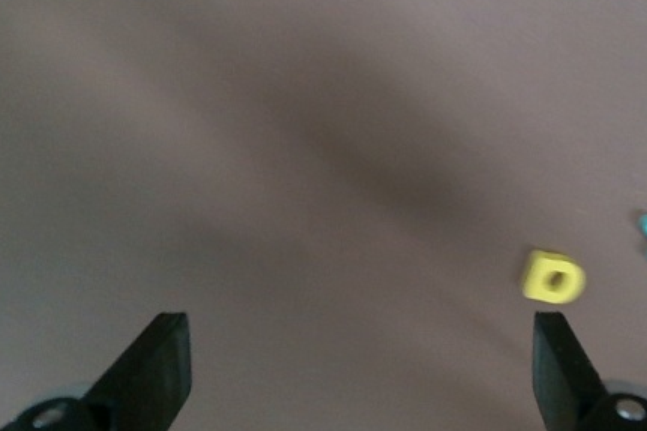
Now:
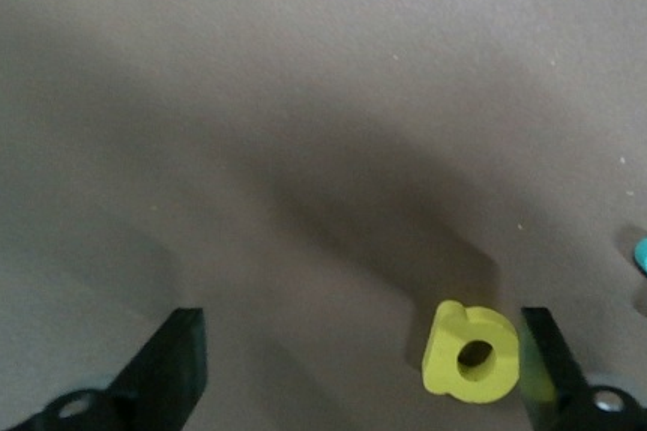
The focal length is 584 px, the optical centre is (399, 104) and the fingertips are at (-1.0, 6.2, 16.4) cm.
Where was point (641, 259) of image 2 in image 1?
[641, 227]
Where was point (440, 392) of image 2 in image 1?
[533, 297]
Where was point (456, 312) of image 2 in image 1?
[543, 255]
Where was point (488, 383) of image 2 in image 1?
[563, 293]
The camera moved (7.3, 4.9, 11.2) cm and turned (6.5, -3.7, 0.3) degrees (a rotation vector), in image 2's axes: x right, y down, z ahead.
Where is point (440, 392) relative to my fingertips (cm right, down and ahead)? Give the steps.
In image 1: (533, 297)
Lens distortion: small
Corrected for the turn = (533, 297) rotated by (-6.5, 3.7, -0.3) degrees = (582, 377)
Disparity in x = 582 - 440 = 142 px
Pixels from centre = 582 - 399 = 183 px
Depth = (focal length * move right - pixels from centre * move ahead) / disparity = (584 * 7.3 - 183 * 11.2) / 142 = (4263.2 - 2049.6) / 142 = 2213.6 / 142 = 15.6 cm
Right of the camera = (x - centre x) * depth / focal length = (440 - 399) * 15.6 / 584 = 1.1 cm
Down from the camera = (y - centre y) * depth / focal length = (392 - 104) * 15.6 / 584 = 7.7 cm
From the fingertips = (right, down, depth) - fingertips = (1.1, 7.7, 15.6) - (-1.0, 6.2, 16.4) = (2.1, 1.5, -0.8) cm
Between the fingers? maybe
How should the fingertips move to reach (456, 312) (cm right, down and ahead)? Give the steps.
In image 1: (543, 255)
Lens distortion: small
Corrected for the turn = (543, 255) rotated by (-6.5, 3.7, -0.3) degrees = (591, 331)
Disparity in x = 591 - 456 = 135 px
Pixels from centre = 591 - 399 = 192 px
Depth = (focal length * move right - pixels from centre * move ahead) / disparity = (584 * 7.3 - 192 * 11.2) / 135 = (4263.2 - 2150.4) / 135 = 2112.8 / 135 = 15.7 cm
Right of the camera = (x - centre x) * depth / focal length = (456 - 399) * 15.7 / 584 = 1.5 cm
Down from the camera = (y - centre y) * depth / focal length = (312 - 104) * 15.7 / 584 = 5.6 cm
From the fingertips = (right, down, depth) - fingertips = (1.5, 5.6, 15.7) - (-1.0, 6.2, 16.4) = (2.5, -0.6, -0.7) cm
Between the fingers? maybe
